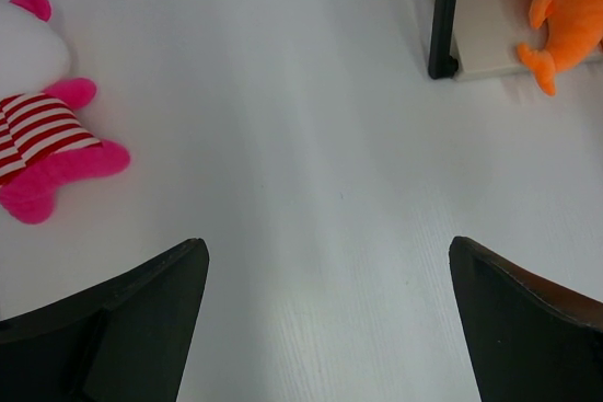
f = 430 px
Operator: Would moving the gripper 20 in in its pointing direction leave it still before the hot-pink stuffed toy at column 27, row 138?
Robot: No.
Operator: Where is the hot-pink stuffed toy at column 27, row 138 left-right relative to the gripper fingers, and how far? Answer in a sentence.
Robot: The side-to-side move that centers the gripper on the hot-pink stuffed toy at column 27, row 138 is 0.250 m to the left.
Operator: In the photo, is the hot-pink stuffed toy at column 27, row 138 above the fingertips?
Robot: Yes.
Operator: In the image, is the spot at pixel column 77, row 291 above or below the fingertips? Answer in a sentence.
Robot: In the image, the spot at pixel column 77, row 291 is below the fingertips.
